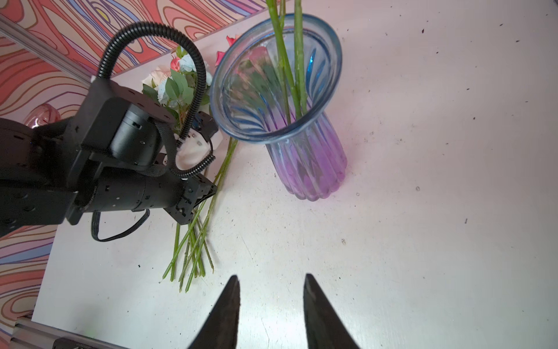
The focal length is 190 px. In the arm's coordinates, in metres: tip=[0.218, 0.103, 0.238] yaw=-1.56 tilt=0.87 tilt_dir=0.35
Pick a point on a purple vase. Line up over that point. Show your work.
Purple vase: at (248, 108)
Spot straight below the gripper: (322, 258)
Gap right in the image ≈ -0.027 m
Gap up in the image ≈ 0.124 m
Image right, in the arm's axes = (cos(yaw), sin(yaw)) = (cos(-1.56), sin(-1.56)) = (0.011, -1.000)
Image up, in the arm's axes = (-sin(yaw), cos(yaw)) = (1.000, 0.011)
Move = gap right × image right + gap up × image up = -0.027 × (0.011, -1.000) + 0.124 × (1.000, 0.011) = (0.124, 0.028) m
Goal = tip + move = (0.218, 0.103) + (0.124, 0.028) = (0.342, 0.131) m
Distance to move = √(0.124² + 0.028²) = 0.127 m
Lined up before the move (within 0.02 m)? 0.127 ≥ 0.02, so no
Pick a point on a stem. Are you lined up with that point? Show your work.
Stem: at (299, 35)
Spot straight below the gripper: (322, 258)
Gap right in the image ≈ 0.026 m (measured parallel to the ground, though from here the point appears left of the landing spot)
Gap up in the image ≈ 0.150 m
Image right, in the arm's axes = (cos(yaw), sin(yaw)) = (cos(-1.56), sin(-1.56)) = (0.011, -1.000)
Image up, in the arm's axes = (-sin(yaw), cos(yaw)) = (1.000, 0.011)
Move = gap right × image right + gap up × image up = 0.026 × (0.011, -1.000) + 0.150 × (1.000, 0.011) = (0.150, -0.024) m
Goal = tip + move = (0.218, 0.103) + (0.150, -0.024) = (0.368, 0.079) m
Distance to move = √(0.150² + (-0.024)²) = 0.152 m
Lined up (within 0.02 m)? 0.152 ≥ 0.02, so no
